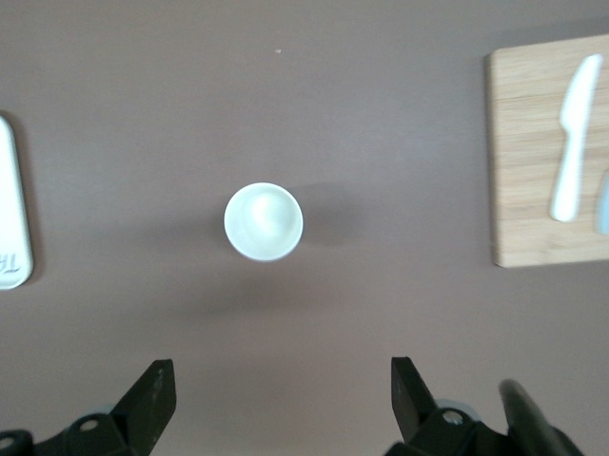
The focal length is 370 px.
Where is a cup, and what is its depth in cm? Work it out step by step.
Location: (263, 214)
Endpoints: (225, 221), (303, 221)
Apparent size = 303 - 225 = 78 px
Real size ≈ 8.5 cm
Distance from the camera = focal length · real size / apparent size = 370 · 8.5 / 78 = 40.3 cm
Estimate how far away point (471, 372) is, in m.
0.448
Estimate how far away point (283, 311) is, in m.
0.451
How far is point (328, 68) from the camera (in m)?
0.408
